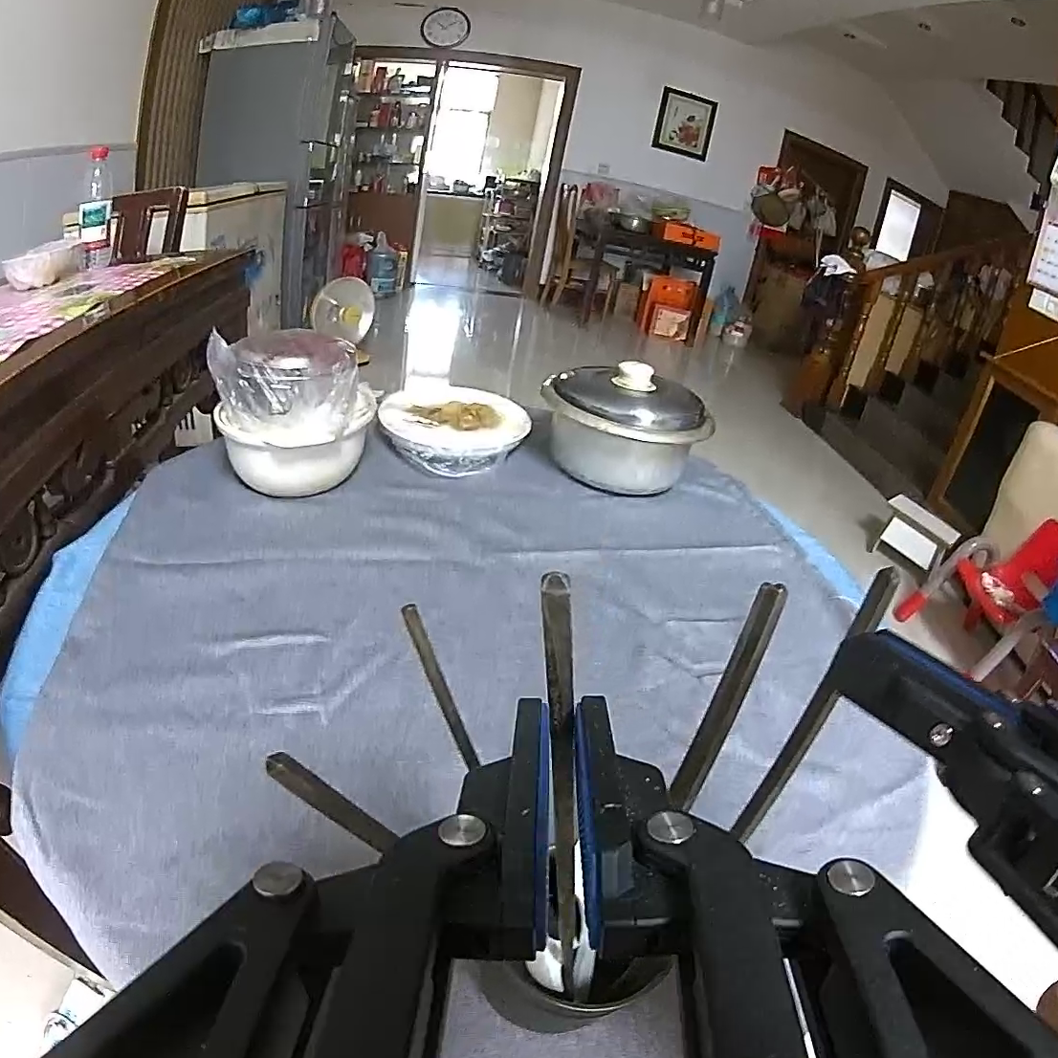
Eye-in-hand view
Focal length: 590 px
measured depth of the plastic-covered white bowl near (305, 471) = 56.5 centimeters
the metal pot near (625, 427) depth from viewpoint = 65.0 centimeters
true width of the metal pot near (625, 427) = 19.9 centimeters
